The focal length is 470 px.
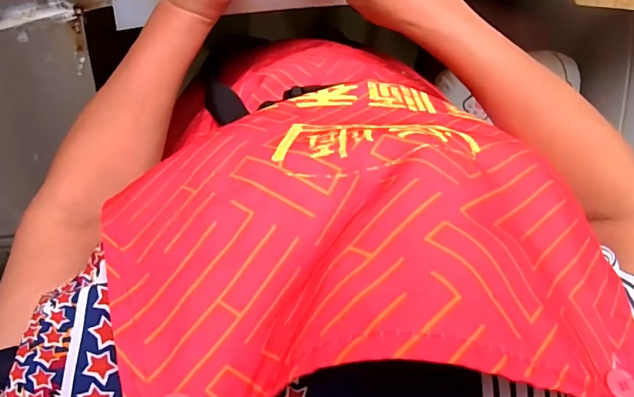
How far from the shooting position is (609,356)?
0.511 feet

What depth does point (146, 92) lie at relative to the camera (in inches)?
13.76

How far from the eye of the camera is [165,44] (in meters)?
0.366

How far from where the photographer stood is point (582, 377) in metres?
0.129

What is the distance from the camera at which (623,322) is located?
0.173 m

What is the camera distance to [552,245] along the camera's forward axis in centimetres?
17.8

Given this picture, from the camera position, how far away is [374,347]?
0.372 ft

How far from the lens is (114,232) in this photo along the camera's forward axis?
0.667 feet
